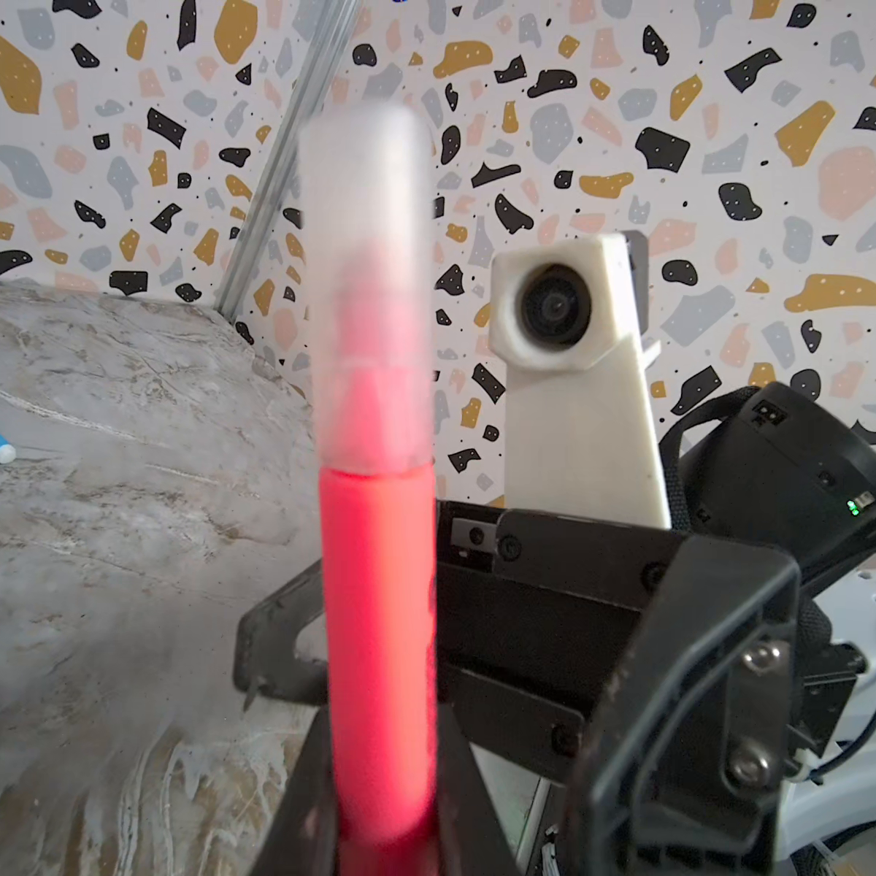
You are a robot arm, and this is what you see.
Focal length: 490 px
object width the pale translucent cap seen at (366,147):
1.5 cm
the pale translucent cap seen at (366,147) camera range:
5.3 cm
